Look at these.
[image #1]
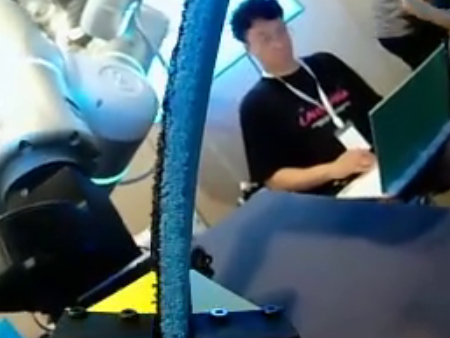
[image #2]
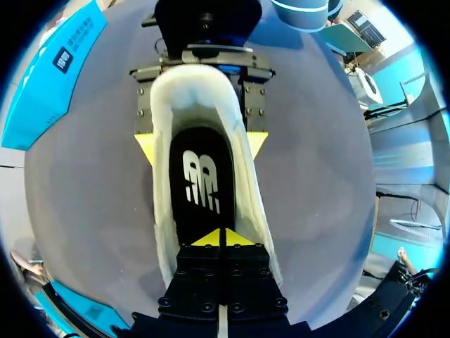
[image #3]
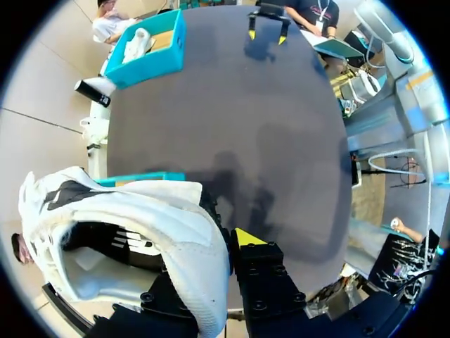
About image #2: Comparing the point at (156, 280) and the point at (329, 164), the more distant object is the point at (329, 164).
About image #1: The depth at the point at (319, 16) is 217 cm.
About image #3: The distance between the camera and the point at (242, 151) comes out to 45 cm.
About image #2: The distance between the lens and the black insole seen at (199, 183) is 13 cm.
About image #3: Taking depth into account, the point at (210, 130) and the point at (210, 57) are 33 cm apart.
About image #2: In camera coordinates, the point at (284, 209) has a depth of 18 cm.
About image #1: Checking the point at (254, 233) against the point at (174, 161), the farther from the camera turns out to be the point at (254, 233).
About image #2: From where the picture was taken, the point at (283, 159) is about 19 cm away.
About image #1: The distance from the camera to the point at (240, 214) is 95 cm.
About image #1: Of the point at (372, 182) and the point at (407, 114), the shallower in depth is the point at (407, 114).
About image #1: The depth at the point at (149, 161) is 232 cm.
